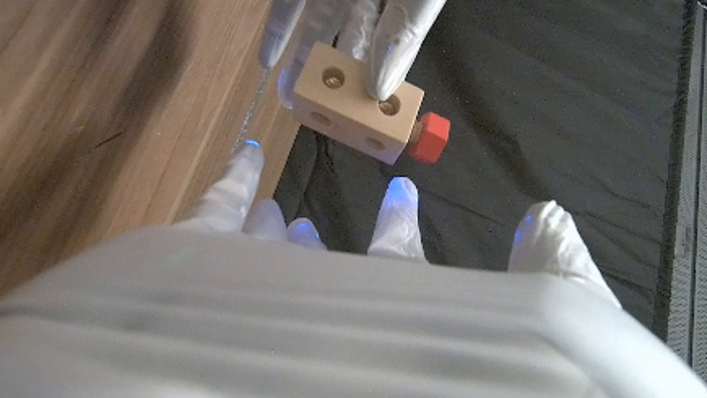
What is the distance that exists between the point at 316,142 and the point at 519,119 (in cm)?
45.1

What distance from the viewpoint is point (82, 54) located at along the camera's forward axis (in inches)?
7.42

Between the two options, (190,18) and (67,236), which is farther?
(190,18)

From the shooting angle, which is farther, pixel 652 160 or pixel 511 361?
pixel 652 160

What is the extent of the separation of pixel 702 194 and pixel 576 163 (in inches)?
40.69

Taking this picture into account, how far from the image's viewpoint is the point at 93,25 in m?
0.189

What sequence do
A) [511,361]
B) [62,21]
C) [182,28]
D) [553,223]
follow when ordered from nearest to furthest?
[511,361] → [553,223] → [62,21] → [182,28]

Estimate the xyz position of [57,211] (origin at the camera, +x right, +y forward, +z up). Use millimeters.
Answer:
(-166, 206, -7)

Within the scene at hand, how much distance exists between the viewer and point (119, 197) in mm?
252

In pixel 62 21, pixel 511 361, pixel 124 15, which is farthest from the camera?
pixel 124 15

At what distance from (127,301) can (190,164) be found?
0.295m

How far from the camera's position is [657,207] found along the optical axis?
0.768m

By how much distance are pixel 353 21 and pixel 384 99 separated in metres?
0.062

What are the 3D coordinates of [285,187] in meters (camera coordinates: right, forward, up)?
(-0.129, 0.687, 0.020)

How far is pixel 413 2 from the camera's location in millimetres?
164

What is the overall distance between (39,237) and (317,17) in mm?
197

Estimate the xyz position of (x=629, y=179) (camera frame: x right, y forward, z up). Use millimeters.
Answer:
(604, 777, 40)

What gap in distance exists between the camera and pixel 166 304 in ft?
0.204

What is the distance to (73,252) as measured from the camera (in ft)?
0.747

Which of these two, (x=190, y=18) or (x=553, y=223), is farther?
(x=190, y=18)

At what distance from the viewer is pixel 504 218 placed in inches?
28.62

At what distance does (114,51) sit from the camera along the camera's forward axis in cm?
20.8

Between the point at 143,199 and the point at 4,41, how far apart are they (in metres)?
0.143
